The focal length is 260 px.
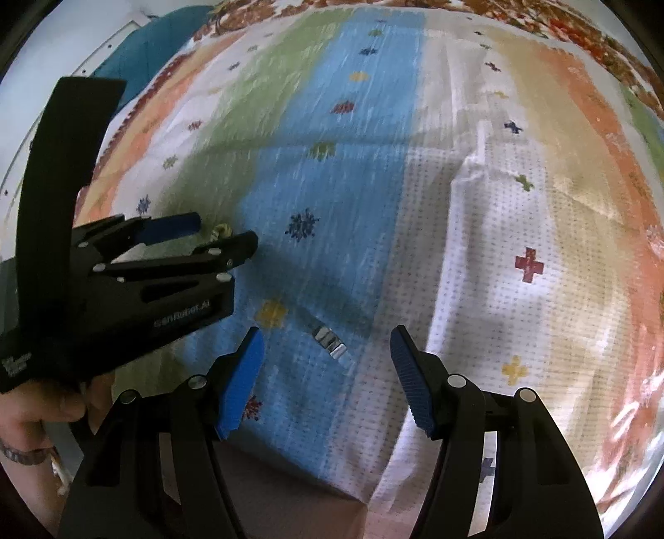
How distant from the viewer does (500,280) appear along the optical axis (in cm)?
11.5

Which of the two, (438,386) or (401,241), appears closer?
(438,386)

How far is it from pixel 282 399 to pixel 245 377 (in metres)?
0.051

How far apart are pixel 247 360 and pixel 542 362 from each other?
0.149 meters

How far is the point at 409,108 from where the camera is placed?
16.5 cm

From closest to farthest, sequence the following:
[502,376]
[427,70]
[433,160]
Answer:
[502,376], [433,160], [427,70]

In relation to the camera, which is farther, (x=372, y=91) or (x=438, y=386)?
(x=372, y=91)

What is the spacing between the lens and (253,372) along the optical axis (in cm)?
9.9

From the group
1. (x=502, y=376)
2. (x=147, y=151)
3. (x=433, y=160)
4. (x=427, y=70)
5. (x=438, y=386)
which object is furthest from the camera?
(x=147, y=151)

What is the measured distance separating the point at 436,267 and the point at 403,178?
0.060 m

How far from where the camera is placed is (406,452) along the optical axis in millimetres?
103

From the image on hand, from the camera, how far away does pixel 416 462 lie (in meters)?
0.100

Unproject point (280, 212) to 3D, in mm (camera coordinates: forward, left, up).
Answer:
(165, 34, 39)

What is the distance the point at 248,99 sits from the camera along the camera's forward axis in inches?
8.67

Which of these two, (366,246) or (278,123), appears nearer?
(366,246)

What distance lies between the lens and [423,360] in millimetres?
88

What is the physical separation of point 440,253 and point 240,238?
0.116m

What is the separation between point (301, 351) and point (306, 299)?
0.097 feet

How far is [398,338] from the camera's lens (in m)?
0.108

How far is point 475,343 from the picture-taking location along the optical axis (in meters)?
0.111

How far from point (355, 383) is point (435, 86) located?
0.239 m

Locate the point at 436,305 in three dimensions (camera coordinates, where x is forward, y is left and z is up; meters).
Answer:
(0.122, -0.053, -0.018)

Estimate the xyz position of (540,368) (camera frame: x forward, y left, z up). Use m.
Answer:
(0.096, -0.113, -0.053)
